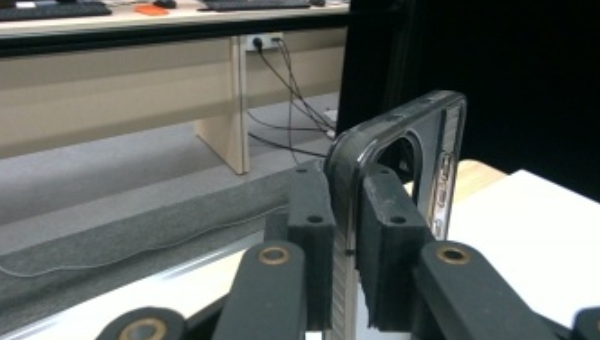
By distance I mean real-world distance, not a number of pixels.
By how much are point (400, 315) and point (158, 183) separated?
1910 mm

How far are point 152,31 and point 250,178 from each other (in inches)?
39.31

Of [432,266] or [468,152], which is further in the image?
[468,152]

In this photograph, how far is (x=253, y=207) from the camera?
171.9 cm

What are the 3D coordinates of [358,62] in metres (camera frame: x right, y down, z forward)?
(0.230, -0.419, 1.523)

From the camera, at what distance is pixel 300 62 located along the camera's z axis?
5.916ft

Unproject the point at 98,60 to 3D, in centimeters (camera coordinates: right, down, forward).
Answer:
(-71.0, -38.6, 138.4)

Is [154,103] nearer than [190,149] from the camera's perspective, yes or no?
Yes

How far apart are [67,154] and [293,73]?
1.28 metres

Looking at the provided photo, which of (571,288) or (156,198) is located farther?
(156,198)

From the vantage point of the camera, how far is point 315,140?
2.26 meters

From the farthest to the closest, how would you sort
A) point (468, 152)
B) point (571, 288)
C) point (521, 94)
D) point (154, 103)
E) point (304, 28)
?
1. point (154, 103)
2. point (468, 152)
3. point (304, 28)
4. point (521, 94)
5. point (571, 288)

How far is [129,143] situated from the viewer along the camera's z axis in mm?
2201

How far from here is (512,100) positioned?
3.928 ft

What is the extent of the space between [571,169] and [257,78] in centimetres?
122.2

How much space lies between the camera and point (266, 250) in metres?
0.07

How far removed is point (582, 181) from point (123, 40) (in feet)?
4.25

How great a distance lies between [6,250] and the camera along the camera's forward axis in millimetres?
1458

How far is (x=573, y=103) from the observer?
1.05 meters

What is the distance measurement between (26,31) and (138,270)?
33.03 inches

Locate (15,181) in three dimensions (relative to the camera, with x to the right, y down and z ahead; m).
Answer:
(-1.339, 0.055, 1.854)

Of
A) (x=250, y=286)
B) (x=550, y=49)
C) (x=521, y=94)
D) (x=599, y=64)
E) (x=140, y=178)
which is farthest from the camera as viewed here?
(x=140, y=178)

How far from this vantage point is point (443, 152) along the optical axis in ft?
0.57
